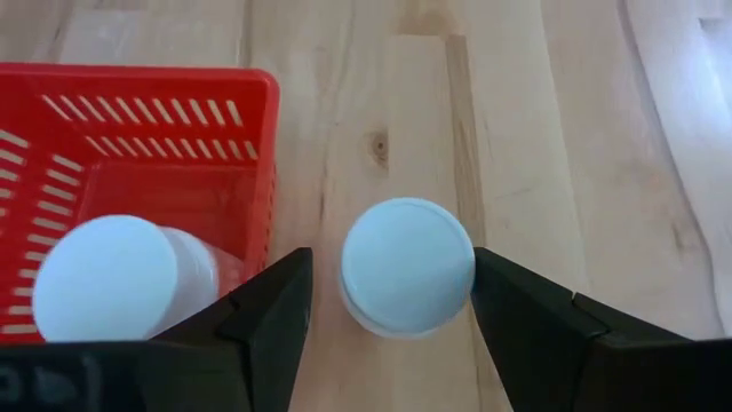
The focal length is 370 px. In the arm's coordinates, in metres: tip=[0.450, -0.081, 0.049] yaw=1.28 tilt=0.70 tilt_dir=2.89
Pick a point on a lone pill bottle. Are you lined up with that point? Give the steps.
Lone pill bottle: at (406, 267)
Spot straight below the gripper: (399, 266)
Gap right in the image ≈ 0.001 m
Gap up in the image ≈ -0.003 m
Image right, in the arm's axes = (cos(yaw), sin(yaw)) = (cos(1.28), sin(1.28)) = (0.287, 0.958)
Image up, in the arm's axes = (-sin(yaw), cos(yaw)) = (-0.958, 0.287)
Move = gap right × image right + gap up × image up = 0.001 × (0.287, 0.958) + (-0.003) × (-0.958, 0.287) = (0.003, 0.000) m
Goal = tip + move = (0.450, -0.081) + (0.003, 0.000) = (0.453, -0.081) m
Distance to move = √(0.003² + 0.000²) = 0.003 m
Lined up (within 0.02 m)? 0.003 < 0.02, so yes
